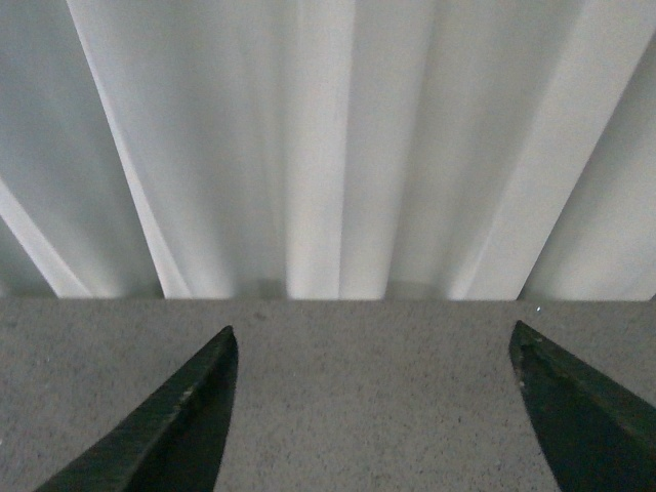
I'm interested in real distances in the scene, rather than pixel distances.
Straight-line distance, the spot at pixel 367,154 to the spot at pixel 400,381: 9.4 in.
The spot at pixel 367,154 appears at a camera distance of 13.5 in.
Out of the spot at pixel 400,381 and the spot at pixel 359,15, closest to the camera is the spot at pixel 359,15.
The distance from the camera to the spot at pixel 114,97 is 12.1 in.
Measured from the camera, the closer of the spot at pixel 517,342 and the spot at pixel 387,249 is the spot at pixel 517,342.
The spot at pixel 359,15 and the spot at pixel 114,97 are 7.5 in apart.
